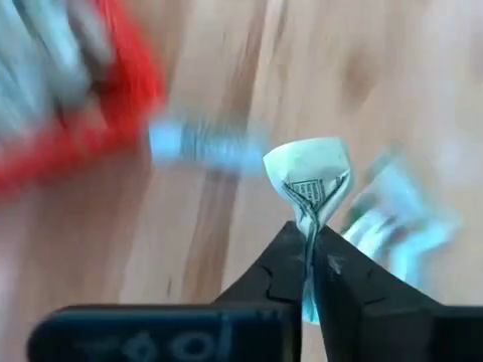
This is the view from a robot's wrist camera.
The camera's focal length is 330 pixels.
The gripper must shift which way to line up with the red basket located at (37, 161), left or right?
left
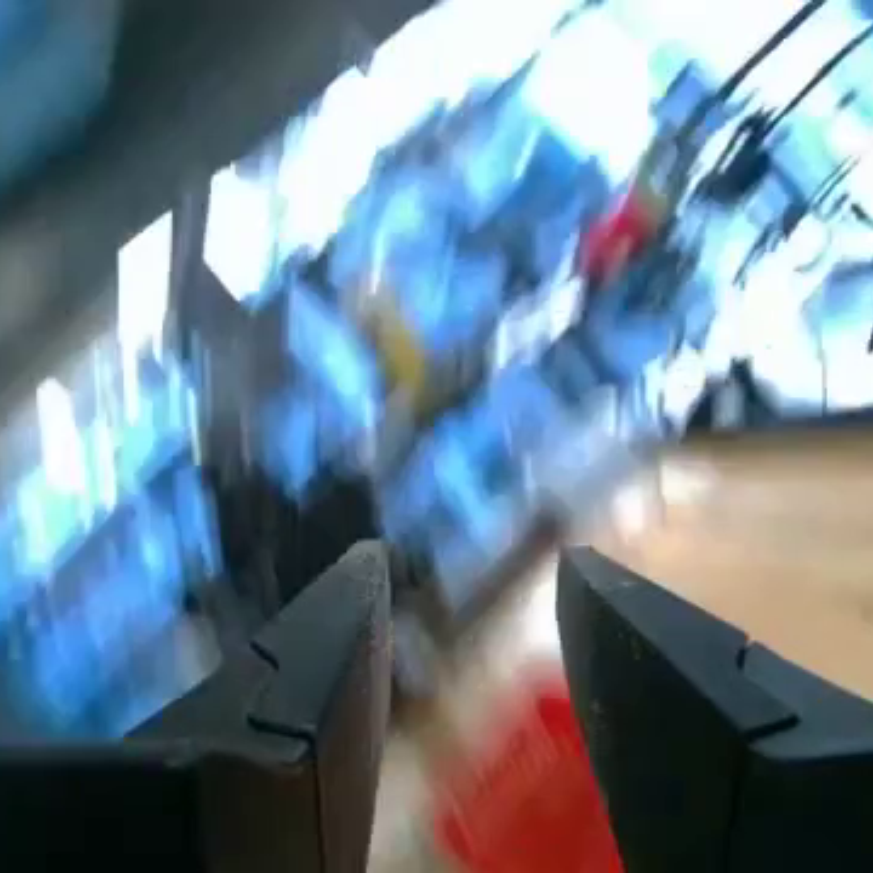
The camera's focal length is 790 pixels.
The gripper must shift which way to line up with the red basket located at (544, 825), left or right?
right
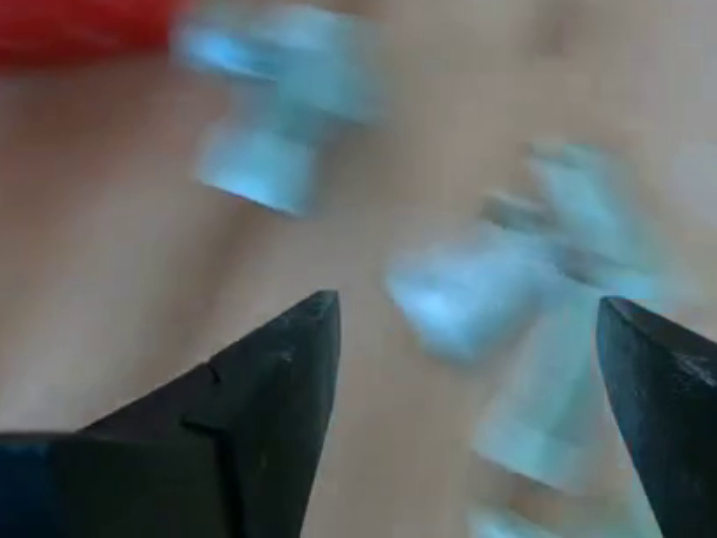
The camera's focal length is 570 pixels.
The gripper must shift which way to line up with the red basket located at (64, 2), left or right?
left
